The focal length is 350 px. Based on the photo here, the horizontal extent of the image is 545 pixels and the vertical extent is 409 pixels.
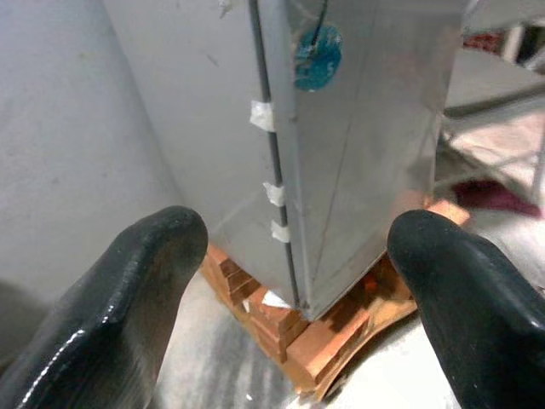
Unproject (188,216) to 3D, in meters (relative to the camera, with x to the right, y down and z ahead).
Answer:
(-0.023, 0.004, 0.095)

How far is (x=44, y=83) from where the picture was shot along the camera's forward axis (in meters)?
0.633

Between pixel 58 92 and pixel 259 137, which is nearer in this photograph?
pixel 259 137

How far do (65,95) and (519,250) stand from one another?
1192 mm

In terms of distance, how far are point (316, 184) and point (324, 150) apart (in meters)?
0.047

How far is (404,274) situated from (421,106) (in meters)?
0.582

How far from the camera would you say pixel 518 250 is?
38.38 inches

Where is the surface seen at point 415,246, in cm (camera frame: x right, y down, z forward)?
(3.7, 1.1, 9.0)

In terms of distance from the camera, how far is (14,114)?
2.055ft

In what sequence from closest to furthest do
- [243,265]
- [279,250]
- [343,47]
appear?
[343,47] → [279,250] → [243,265]

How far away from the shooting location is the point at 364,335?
0.799 meters

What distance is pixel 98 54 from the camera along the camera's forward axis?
0.667 metres

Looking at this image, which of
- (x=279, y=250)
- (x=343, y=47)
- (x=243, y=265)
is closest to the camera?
(x=343, y=47)

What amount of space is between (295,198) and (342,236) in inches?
6.85

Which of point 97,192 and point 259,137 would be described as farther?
point 97,192

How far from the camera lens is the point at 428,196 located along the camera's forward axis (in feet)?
2.876

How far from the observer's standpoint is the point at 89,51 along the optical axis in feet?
2.156

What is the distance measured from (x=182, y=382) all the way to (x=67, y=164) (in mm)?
559

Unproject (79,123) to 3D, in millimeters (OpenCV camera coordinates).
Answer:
(-396, -164, 699)

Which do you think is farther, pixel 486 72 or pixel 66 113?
pixel 486 72

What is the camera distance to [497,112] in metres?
0.856

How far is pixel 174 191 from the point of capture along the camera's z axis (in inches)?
35.95

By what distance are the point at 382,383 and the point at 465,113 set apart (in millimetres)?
670
